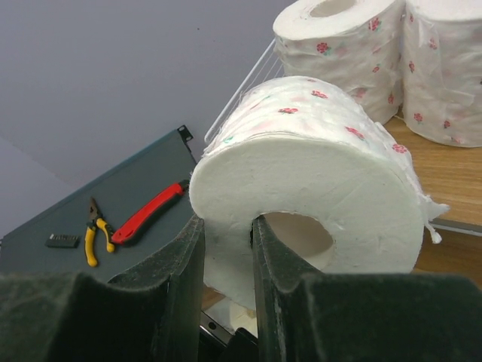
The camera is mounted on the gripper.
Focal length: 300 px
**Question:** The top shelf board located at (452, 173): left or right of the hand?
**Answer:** right

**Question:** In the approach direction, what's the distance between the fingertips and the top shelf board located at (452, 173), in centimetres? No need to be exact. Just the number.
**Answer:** 8

